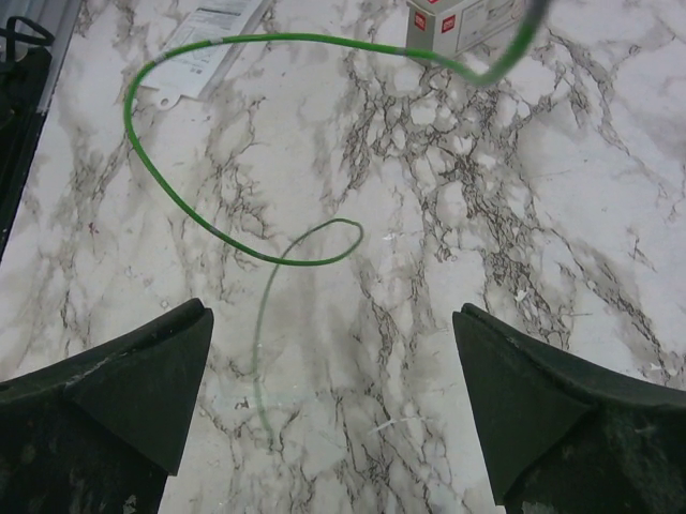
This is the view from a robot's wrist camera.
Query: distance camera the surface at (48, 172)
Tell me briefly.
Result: It's 37.8 centimeters away.
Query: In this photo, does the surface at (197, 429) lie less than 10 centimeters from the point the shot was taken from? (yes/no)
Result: no
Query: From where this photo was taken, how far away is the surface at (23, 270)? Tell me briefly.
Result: The camera is 33.6 centimeters from the surface at (23, 270).
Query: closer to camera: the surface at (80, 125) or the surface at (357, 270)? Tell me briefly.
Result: The surface at (357, 270) is in front.
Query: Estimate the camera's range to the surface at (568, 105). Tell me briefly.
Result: The depth is 34.3 centimeters.
